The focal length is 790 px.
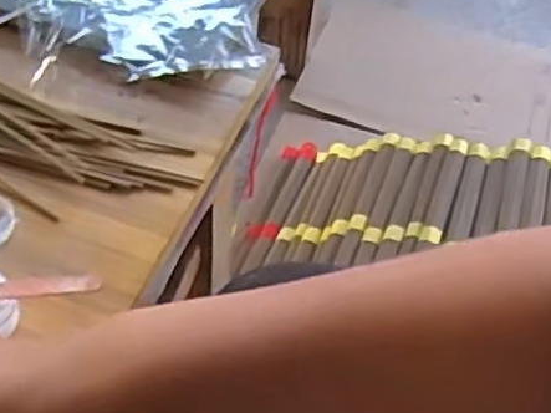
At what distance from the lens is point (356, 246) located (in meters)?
0.89

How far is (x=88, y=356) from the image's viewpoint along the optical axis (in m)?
0.29

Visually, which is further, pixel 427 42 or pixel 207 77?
pixel 427 42

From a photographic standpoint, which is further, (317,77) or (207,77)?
(317,77)

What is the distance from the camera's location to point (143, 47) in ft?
1.84

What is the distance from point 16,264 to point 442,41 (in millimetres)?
980

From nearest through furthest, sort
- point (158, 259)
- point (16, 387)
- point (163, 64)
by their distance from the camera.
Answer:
1. point (16, 387)
2. point (158, 259)
3. point (163, 64)

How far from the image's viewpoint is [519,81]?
49.13 inches

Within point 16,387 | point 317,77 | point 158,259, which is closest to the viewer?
point 16,387

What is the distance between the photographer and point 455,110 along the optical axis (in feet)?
3.90

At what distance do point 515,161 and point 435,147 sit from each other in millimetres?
86

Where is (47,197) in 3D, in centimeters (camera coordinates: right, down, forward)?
(-14.2, -0.5, 48.6)

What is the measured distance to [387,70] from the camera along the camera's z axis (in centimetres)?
120.2

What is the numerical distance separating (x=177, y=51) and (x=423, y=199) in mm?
445

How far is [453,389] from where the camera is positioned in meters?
0.29

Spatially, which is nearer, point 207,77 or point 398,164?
point 207,77

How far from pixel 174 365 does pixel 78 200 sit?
226mm

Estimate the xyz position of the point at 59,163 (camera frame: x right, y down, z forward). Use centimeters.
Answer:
(-14.0, -2.7, 50.1)

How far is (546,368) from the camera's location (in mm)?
285

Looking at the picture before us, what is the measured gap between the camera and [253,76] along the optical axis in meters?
0.58

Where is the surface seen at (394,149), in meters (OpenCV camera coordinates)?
(0.140, -0.068, 0.970)

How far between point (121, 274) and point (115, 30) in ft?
0.66

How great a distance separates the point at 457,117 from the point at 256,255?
1.300 ft
